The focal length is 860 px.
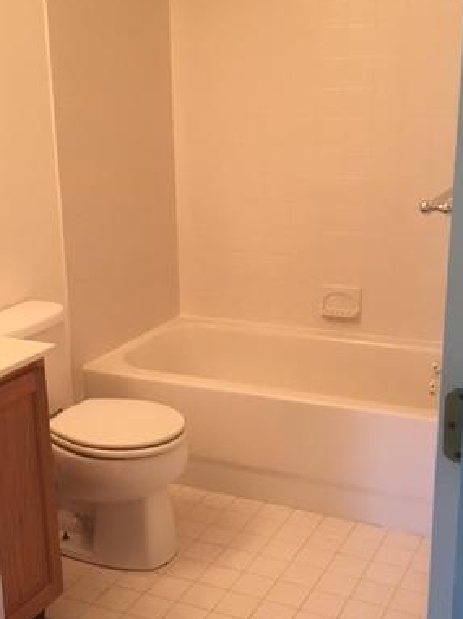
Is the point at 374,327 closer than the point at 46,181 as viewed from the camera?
No

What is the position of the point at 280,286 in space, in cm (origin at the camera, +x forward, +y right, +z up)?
(364, 20, 9)

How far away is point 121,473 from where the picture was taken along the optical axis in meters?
2.47

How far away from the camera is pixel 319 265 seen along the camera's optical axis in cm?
354

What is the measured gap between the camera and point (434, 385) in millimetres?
3126

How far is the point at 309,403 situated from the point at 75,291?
36.5 inches

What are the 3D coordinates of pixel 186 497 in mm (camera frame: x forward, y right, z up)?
(3112, -166, -686)

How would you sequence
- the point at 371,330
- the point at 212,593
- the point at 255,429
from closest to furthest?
the point at 212,593, the point at 255,429, the point at 371,330

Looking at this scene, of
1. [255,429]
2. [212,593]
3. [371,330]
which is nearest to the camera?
[212,593]

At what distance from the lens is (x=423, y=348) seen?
11.2 ft

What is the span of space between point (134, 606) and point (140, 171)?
173 centimetres

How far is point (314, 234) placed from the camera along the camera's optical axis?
352 centimetres

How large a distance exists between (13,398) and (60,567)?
0.56 meters

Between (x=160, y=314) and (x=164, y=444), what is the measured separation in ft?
4.11

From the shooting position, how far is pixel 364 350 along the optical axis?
11.5ft

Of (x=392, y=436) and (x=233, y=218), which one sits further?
(x=233, y=218)

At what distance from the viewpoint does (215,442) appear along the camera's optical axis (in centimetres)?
309

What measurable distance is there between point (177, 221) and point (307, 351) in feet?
2.63

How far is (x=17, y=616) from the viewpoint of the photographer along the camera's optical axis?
2.13 m

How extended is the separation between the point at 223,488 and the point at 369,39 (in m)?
1.75

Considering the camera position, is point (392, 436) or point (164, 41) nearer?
point (392, 436)

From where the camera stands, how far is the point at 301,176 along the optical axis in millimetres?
3481

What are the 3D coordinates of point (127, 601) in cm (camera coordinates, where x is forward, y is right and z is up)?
(247, -30, -85)
